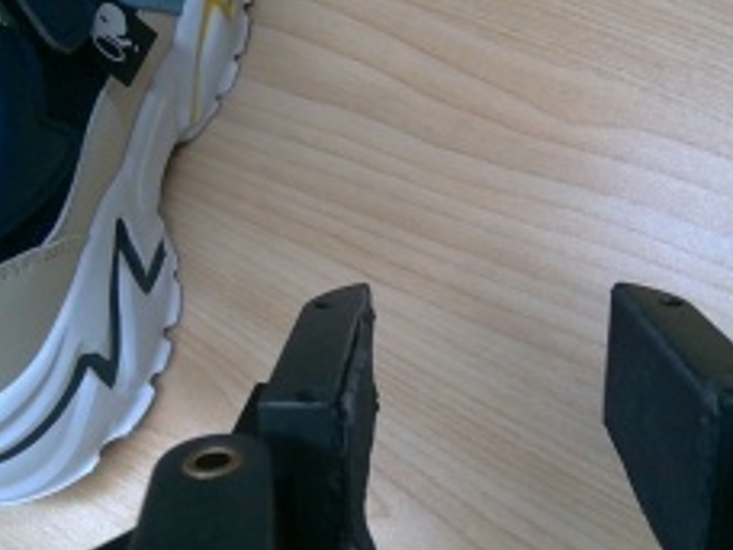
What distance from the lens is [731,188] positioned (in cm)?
18.6

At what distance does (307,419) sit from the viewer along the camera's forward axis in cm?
7.6

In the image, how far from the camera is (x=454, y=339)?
0.189 m

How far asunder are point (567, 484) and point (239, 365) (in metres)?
0.095

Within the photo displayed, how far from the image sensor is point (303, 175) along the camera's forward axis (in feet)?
0.701

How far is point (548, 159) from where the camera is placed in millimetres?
199

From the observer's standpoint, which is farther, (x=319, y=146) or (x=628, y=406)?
(x=319, y=146)

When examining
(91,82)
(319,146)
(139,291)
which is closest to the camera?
(91,82)

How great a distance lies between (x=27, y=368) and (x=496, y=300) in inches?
4.60

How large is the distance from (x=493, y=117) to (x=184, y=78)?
0.090 meters

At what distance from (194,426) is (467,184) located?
0.336 ft

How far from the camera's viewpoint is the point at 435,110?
21.1 cm

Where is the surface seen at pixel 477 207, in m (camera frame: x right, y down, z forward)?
(0.032, -0.019, 0.199)

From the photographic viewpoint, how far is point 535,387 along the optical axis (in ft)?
0.595

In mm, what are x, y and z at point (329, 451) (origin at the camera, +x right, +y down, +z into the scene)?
(-4, 19, 76)

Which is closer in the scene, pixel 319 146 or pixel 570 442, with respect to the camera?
pixel 570 442

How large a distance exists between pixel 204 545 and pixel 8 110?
12.0cm

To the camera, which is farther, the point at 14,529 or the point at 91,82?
the point at 14,529

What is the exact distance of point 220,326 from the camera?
20.5cm

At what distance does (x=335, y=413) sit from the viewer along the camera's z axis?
76mm

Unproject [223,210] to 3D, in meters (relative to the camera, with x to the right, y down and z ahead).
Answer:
(-0.042, -0.019, 0.215)

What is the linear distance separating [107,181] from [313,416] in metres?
0.127

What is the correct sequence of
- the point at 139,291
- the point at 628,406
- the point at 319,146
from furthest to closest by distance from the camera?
the point at 319,146 → the point at 139,291 → the point at 628,406
